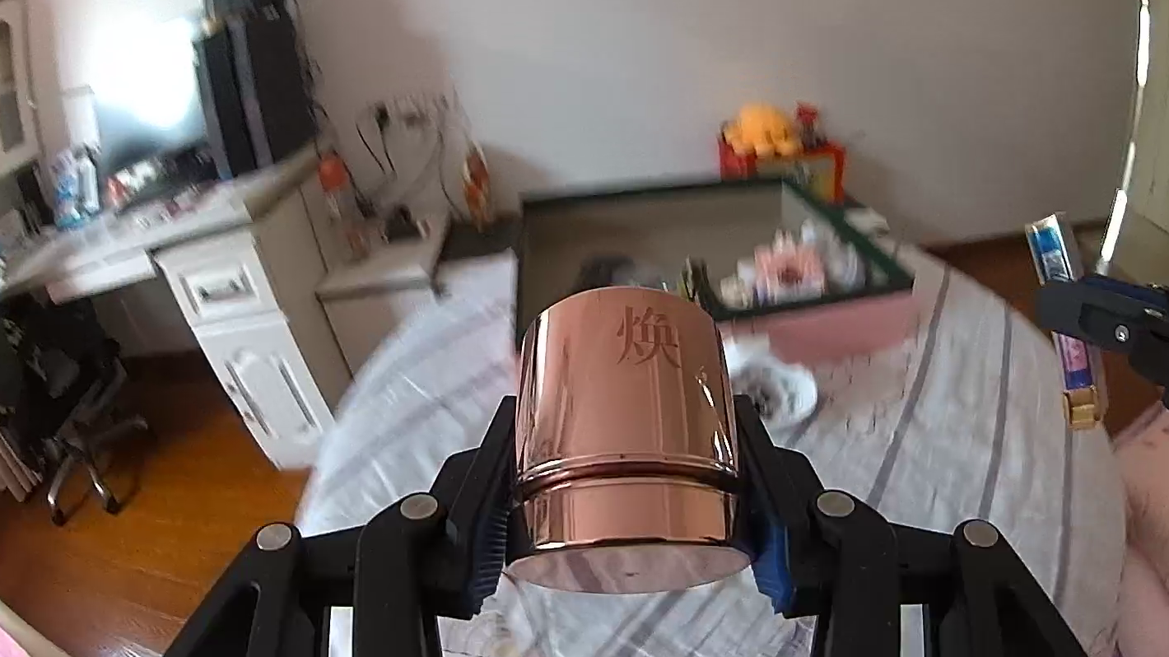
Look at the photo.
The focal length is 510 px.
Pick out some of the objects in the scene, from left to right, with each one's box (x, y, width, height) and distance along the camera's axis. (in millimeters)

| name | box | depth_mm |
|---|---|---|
| white cabinet | [160, 228, 121, 100] | 804 |
| white cabinet | [196, 315, 137, 153] | 916 |
| black computer tower | [196, 8, 119, 171] | 859 |
| red box | [718, 136, 127, 67] | 1310 |
| pink storage box | [720, 290, 198, 76] | 321 |
| orange plush toy | [722, 105, 80, 54] | 1254 |
| white round dish | [725, 342, 93, 95] | 269 |

